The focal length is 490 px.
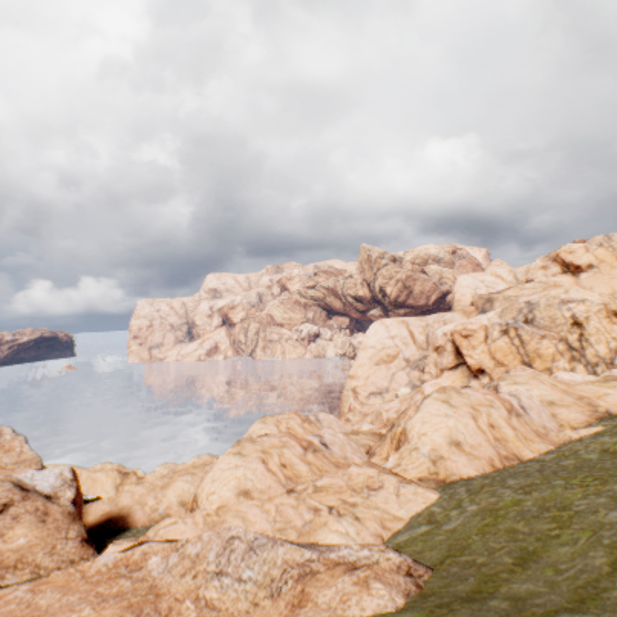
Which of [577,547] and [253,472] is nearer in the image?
[577,547]

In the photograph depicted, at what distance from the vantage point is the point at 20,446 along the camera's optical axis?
2486 inches

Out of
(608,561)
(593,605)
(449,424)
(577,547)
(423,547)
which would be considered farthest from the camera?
(449,424)

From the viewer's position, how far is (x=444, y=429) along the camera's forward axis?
3639cm

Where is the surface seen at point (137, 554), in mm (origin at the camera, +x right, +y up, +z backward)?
(-7176, -10095, -20828)

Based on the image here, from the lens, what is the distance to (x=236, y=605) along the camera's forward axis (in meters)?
17.8

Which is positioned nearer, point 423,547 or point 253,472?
point 423,547

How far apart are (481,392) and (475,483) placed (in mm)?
12533

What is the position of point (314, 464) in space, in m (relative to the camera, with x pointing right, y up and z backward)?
(0.27, -11.10, -36.58)

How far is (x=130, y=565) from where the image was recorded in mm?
20482

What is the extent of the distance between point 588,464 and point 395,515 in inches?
433

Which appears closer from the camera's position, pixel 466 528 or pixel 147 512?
pixel 466 528

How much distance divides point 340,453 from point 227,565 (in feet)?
75.8

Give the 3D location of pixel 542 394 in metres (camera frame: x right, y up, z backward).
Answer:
(22.38, -8.03, -49.84)

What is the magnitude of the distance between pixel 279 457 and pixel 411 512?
35.7 ft

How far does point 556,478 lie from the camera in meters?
26.1

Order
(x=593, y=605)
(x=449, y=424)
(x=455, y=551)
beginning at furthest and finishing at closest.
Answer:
(x=449, y=424)
(x=455, y=551)
(x=593, y=605)

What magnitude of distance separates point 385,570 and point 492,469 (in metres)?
18.0

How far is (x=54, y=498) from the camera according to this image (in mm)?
34583

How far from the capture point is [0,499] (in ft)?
105

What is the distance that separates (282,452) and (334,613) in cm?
2012

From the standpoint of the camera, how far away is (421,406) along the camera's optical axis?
129 feet

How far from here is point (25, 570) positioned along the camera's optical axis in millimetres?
28920
